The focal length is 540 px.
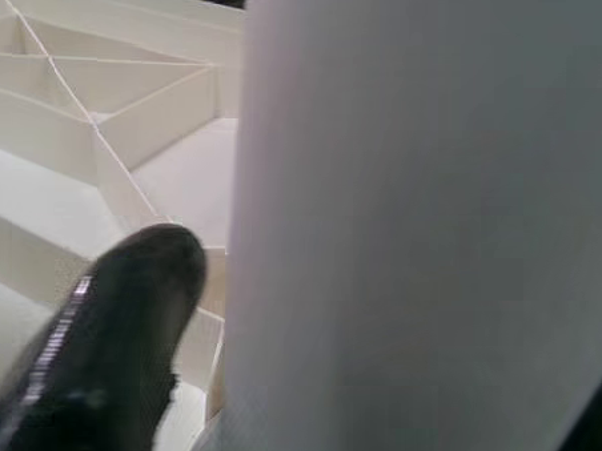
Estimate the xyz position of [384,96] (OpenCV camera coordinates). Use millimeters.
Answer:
(7, -11, 46)

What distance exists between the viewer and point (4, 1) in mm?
431

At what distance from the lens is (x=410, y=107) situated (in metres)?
0.046

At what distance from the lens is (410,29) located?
4.3 cm

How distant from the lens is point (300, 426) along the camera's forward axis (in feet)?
0.203

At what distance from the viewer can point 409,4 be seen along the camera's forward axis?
4.2 cm

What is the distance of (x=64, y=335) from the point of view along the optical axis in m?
0.060

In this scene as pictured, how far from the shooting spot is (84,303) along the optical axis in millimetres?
65

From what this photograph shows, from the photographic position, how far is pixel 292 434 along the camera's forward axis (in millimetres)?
63

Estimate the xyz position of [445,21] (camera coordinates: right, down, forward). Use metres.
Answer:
(0.012, -0.017, 0.043)

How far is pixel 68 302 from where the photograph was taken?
70 millimetres

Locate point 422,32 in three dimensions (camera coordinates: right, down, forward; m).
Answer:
(0.010, -0.016, 0.043)
